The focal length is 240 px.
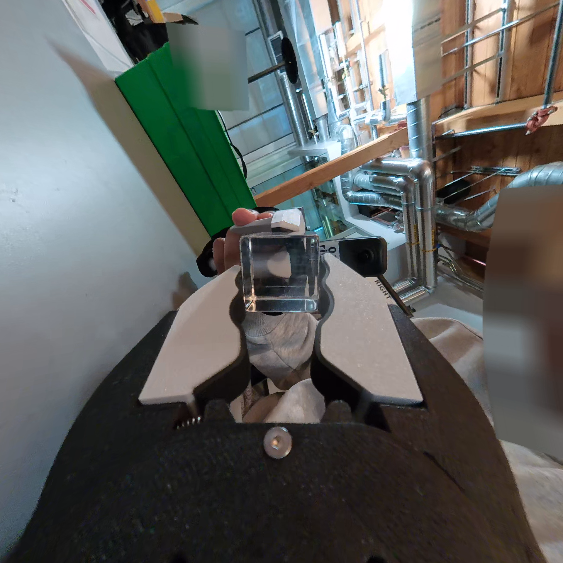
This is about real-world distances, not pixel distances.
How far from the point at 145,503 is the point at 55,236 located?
125mm

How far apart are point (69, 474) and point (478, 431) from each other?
3.55 inches

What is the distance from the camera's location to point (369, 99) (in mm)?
3449

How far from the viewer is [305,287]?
0.411ft

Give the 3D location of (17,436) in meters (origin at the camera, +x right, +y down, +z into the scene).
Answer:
(-0.077, 0.046, 0.069)

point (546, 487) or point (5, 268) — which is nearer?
point (5, 268)

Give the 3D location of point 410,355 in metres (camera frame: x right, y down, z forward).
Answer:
(0.040, 0.023, 0.073)

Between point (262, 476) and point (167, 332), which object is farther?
point (167, 332)

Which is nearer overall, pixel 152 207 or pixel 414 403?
pixel 414 403

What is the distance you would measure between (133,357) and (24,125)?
0.149 metres

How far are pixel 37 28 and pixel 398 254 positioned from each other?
11.977 feet

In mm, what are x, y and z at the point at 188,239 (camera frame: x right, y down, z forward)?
(-121, -55, 309)

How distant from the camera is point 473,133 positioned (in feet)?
6.800

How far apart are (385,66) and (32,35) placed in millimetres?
3207

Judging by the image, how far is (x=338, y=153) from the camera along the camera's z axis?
13.352 feet

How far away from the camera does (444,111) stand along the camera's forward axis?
2768 mm

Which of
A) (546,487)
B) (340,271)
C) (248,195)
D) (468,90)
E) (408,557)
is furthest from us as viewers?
(468,90)

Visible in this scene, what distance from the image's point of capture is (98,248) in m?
0.138

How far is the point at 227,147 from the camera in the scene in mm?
359

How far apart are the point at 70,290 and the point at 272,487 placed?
4.67 inches

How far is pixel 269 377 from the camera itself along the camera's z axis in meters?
0.381

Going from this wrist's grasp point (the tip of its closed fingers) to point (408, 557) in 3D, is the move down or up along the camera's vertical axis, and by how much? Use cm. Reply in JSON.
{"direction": "down", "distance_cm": 5.2}

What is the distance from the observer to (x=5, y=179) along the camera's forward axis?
0.332ft

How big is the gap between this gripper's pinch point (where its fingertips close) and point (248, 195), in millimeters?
299

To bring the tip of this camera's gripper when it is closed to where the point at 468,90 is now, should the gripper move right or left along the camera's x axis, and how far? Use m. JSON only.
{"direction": "right", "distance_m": 1.960}

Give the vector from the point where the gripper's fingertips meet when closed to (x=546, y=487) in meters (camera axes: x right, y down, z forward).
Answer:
(0.234, 0.191, 0.064)

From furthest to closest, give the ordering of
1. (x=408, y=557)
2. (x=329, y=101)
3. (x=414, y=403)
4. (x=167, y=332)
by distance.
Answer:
(x=329, y=101), (x=167, y=332), (x=414, y=403), (x=408, y=557)
